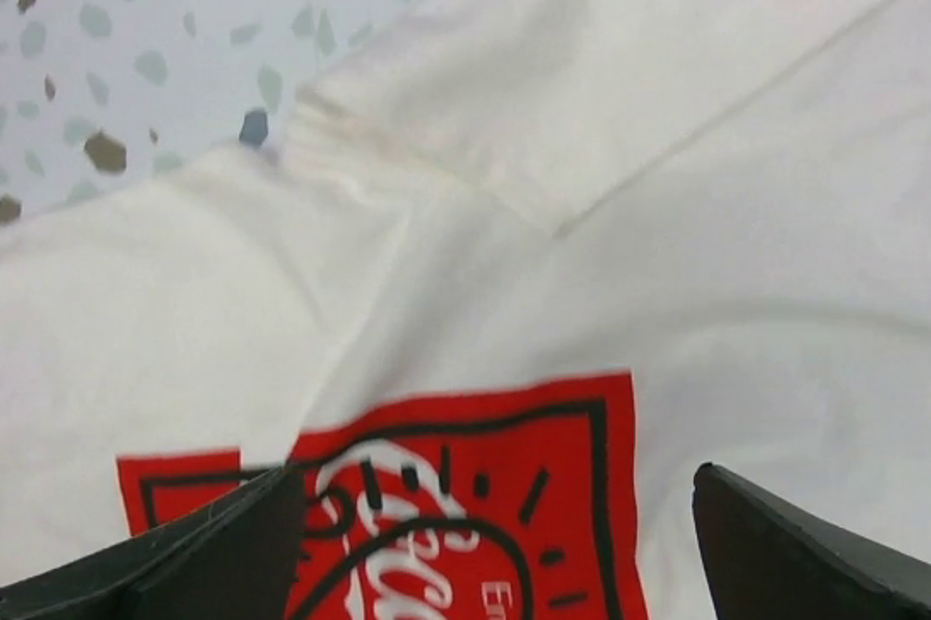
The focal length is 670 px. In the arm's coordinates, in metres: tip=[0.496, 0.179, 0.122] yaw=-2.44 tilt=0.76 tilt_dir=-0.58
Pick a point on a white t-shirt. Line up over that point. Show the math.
White t-shirt: pixel (595, 238)
Going straight down, the gripper lands at: (573, 408)
Offset right in the image ~ 0.007 m
Offset up in the image ~ 0.061 m
Image right, in the arm's axes = (cos(yaw), sin(yaw)) = (cos(-2.44), sin(-2.44)) = (-0.764, -0.645)
Image up, in the arm's axes = (-sin(yaw), cos(yaw)) = (0.645, -0.764)
Move = offset right * image right + offset up * image up = 0.007 * (-0.764, -0.645) + 0.061 * (0.645, -0.764) = (0.034, -0.051) m
New position = tip + move = (0.496, 0.179) + (0.034, -0.051) = (0.530, 0.128) m
Distance to move = sqrt(0.034**2 + (-0.051)**2) = 0.061 m
Lined up before moving (within 0.02 m)? 0.061 >= 0.02, so no
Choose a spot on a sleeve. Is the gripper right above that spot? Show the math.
Sleeve: pixel (542, 91)
Going straight down, the gripper lands at: (573, 408)
Offset right in the image ~ -0.012 m
Offset up in the image ~ 0.110 m
Image right, in the arm's axes = (cos(yaw), sin(yaw)) = (cos(-2.44), sin(-2.44)) = (-0.764, -0.645)
Image up, in the arm's axes = (-sin(yaw), cos(yaw)) = (0.645, -0.764)
Move = offset right * image right + offset up * image up = -0.012 * (-0.764, -0.645) + 0.110 * (0.645, -0.764) = (0.080, -0.076) m
New position = tip + move = (0.496, 0.179) + (0.080, -0.076) = (0.576, 0.103) m
Distance to move = sqrt(0.080**2 + (-0.076)**2) = 0.110 m
Lined up (within 0.02 m)? 0.110 >= 0.02, so no
